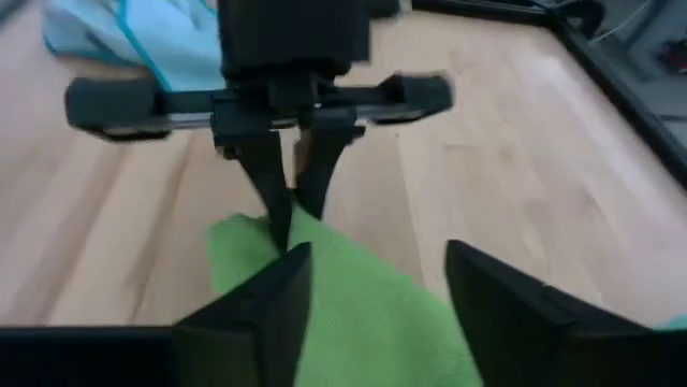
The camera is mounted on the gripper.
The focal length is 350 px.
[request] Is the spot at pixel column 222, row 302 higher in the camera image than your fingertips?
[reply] no
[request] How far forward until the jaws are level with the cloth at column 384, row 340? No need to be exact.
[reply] 7 cm
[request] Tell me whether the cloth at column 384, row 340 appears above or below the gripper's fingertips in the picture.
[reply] below
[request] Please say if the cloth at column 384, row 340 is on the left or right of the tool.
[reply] right
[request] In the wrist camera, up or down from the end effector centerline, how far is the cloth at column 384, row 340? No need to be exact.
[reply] 10 cm down
